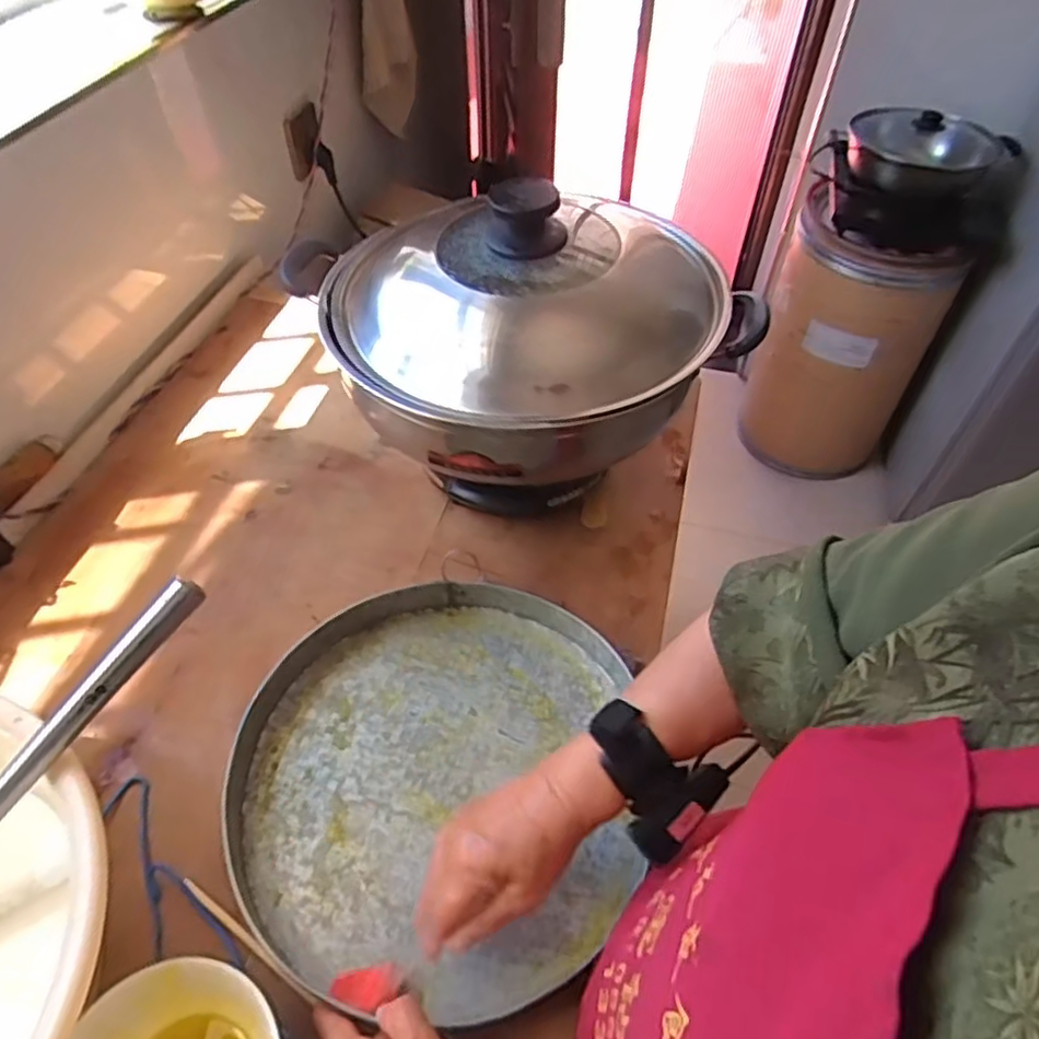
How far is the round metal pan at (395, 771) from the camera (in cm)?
56.9
